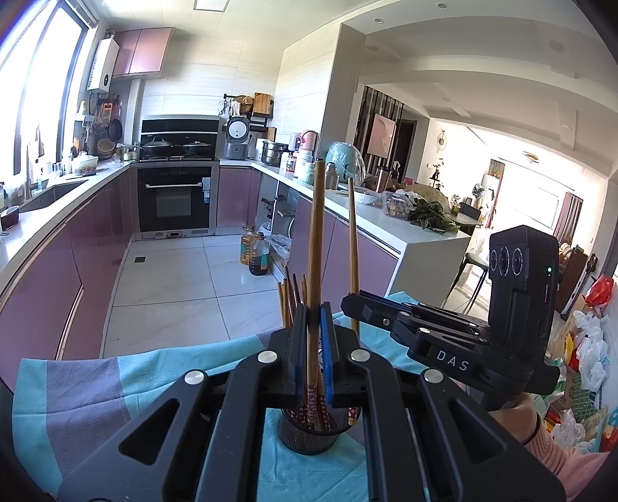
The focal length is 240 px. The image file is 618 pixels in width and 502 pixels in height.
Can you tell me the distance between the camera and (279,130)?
2408mm

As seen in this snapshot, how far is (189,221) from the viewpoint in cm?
218.6

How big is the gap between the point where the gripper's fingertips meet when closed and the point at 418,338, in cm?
7.0

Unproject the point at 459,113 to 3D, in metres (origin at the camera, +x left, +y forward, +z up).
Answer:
(-2.690, 3.153, 2.466)

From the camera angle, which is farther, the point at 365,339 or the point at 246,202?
the point at 246,202

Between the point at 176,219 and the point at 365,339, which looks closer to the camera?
the point at 365,339

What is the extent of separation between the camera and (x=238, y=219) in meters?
2.454

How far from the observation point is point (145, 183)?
5.788 feet

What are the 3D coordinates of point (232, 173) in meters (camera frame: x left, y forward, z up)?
(0.771, 2.182, 0.760)

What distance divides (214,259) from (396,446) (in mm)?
2120

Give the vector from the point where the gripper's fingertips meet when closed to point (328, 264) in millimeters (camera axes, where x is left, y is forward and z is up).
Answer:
(-94, 1107, -38)

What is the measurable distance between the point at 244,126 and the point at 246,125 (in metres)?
0.018

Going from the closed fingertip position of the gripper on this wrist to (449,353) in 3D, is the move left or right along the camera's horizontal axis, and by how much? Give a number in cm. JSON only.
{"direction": "right", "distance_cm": 8.3}

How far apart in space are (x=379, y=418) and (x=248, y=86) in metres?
3.092

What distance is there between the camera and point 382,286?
2.988 feet

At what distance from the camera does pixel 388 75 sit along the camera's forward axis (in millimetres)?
2342

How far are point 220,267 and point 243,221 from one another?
77.3cm

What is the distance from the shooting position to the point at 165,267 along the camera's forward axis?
1.698 metres

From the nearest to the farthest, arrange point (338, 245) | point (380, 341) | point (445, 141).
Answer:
point (380, 341), point (338, 245), point (445, 141)

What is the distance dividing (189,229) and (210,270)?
0.699 metres

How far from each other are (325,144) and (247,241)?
1020 mm

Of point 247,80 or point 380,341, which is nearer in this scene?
point 380,341

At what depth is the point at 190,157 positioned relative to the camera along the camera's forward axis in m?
2.027

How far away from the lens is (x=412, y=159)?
4334 millimetres

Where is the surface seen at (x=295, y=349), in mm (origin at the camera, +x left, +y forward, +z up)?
(6, 81, -36)

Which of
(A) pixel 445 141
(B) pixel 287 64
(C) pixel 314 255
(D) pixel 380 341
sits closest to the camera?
(C) pixel 314 255

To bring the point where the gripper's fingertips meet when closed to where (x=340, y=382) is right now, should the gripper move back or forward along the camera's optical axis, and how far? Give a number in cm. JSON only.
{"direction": "back", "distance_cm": 6.3}
